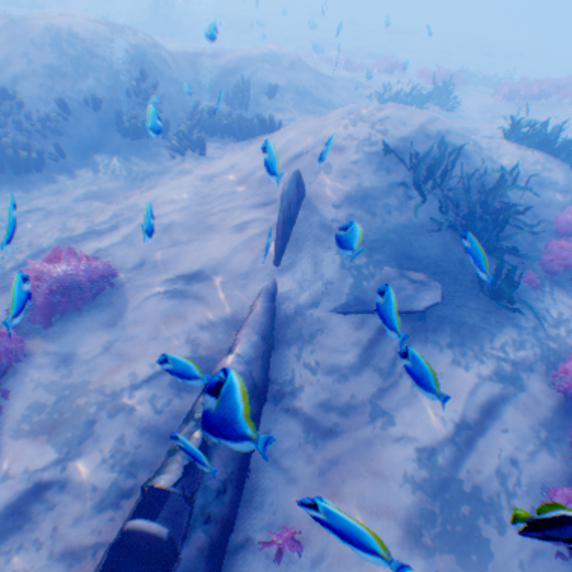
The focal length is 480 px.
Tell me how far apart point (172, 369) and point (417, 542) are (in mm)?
3702

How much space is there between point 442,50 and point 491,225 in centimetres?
4028

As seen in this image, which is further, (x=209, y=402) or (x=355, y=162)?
(x=355, y=162)

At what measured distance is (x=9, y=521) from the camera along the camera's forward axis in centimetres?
570

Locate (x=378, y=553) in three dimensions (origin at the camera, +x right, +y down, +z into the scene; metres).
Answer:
(0.47, 1.35, 2.34)

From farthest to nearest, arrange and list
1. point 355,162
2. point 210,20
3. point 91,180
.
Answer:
point 210,20 → point 91,180 → point 355,162

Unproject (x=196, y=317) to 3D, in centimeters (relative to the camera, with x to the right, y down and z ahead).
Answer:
(-136, 51, 756)

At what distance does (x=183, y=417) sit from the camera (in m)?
6.15

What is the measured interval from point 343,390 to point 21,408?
4.39 m

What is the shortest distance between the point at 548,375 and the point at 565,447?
1.13 meters

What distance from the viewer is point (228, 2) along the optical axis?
157 feet

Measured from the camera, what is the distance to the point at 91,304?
804cm

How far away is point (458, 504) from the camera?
5948 mm

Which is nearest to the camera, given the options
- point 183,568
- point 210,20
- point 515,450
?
point 183,568

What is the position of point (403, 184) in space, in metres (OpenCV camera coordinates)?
(2.27, -1.92, 9.22)

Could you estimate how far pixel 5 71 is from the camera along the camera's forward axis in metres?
12.8

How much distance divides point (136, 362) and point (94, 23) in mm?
11421

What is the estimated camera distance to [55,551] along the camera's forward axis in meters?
5.45

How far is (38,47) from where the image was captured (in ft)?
43.1

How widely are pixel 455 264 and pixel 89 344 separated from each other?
246 inches

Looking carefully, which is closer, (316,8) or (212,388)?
(212,388)

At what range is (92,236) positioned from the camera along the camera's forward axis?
30.5 ft

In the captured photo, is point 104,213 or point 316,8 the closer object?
point 104,213
